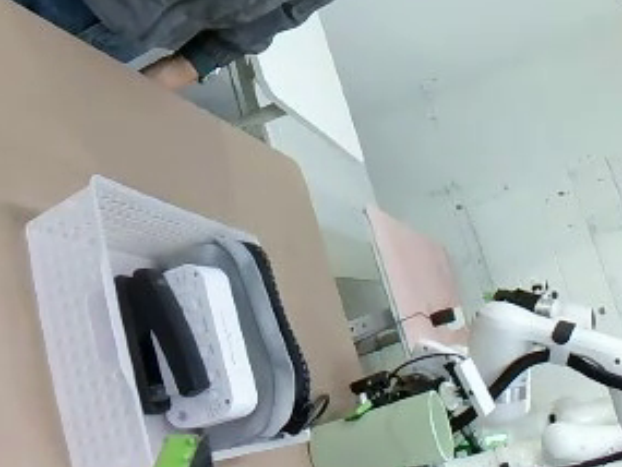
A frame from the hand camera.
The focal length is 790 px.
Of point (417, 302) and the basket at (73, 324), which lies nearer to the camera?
The basket at (73, 324) is closer.

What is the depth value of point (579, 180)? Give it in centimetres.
Approximately 384.4 cm.

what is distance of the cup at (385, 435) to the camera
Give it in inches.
The depth is 35.9 in.

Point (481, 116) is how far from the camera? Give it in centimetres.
About 413.1 cm from the camera.

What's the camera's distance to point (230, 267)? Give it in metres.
Close to 0.727 m.

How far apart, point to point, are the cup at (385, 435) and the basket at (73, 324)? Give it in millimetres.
Around 482 mm, point to point.

